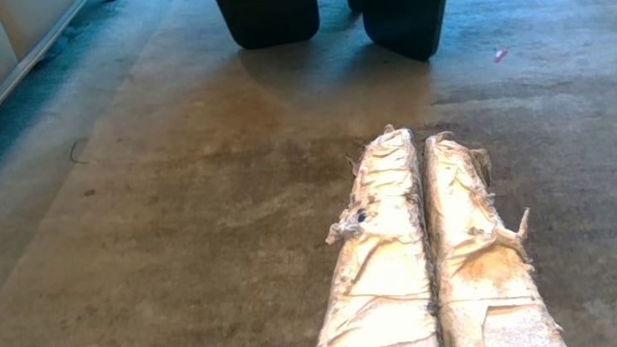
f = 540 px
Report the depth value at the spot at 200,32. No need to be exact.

about 165 centimetres

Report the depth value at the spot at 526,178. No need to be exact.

about 100 centimetres

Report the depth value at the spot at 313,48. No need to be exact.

about 148 centimetres

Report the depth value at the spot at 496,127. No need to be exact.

about 112 centimetres

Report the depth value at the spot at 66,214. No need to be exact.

about 111 centimetres

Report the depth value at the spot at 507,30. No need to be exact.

about 143 centimetres

